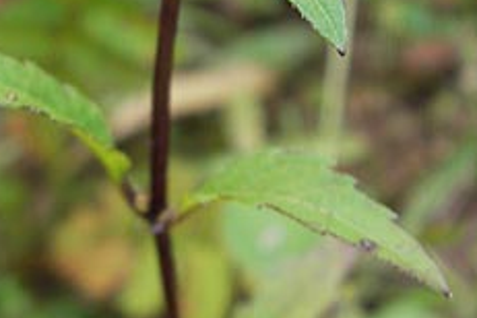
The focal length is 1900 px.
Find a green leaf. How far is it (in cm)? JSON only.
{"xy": [319, 205], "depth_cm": 20.8}
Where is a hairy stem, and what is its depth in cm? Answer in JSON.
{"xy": [160, 129], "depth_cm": 21.8}
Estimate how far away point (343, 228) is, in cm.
20.3
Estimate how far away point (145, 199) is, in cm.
22.9
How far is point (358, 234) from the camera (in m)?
0.203
